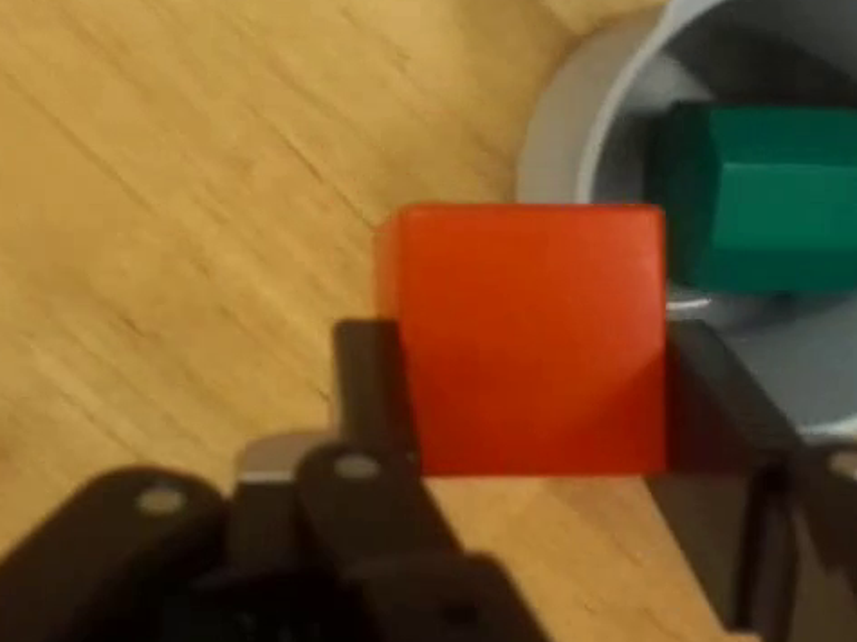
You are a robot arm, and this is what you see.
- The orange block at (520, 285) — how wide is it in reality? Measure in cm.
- 3.2cm
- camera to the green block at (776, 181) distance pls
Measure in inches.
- 9.7in
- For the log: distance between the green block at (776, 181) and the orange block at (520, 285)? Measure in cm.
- 10.9cm
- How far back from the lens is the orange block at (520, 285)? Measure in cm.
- 15.9cm
